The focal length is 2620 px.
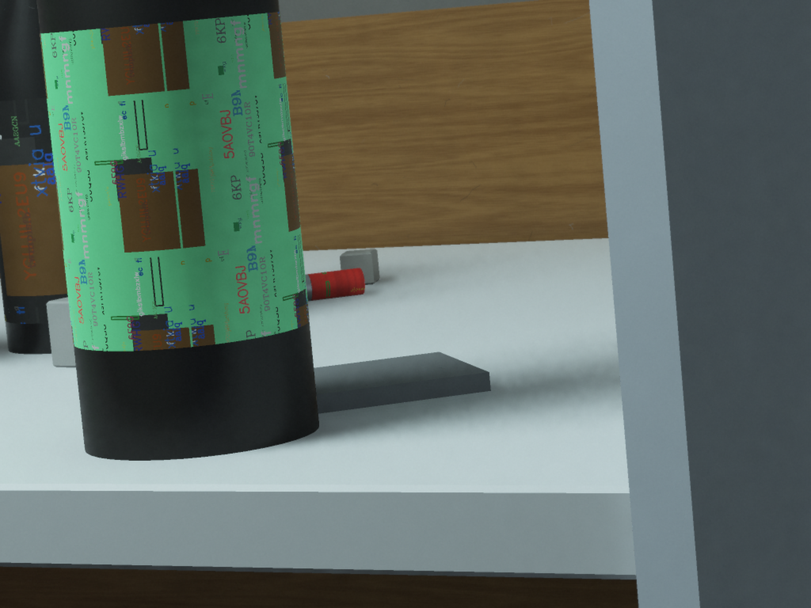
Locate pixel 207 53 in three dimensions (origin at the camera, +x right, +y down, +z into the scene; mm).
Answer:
(-70, -88, 925)

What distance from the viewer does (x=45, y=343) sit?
126.6cm

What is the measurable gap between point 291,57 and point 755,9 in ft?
2.666

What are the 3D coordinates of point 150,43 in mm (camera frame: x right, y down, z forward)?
(-89, -91, 920)

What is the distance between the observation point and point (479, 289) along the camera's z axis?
4.490ft

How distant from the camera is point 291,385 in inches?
37.58

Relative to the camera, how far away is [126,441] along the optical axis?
94.4 cm

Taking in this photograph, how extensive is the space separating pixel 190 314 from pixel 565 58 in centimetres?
67.8

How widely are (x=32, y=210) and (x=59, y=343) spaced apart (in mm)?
81

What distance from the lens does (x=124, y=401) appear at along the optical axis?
942 millimetres

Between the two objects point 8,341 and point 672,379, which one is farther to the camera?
point 8,341

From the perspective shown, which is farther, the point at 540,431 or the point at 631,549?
the point at 540,431

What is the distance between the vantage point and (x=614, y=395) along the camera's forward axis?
3.250 ft

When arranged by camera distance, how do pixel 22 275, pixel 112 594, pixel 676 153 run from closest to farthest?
pixel 676 153
pixel 22 275
pixel 112 594

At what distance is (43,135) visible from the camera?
125.2cm

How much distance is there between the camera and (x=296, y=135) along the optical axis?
1.658 m

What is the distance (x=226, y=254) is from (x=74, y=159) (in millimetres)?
65
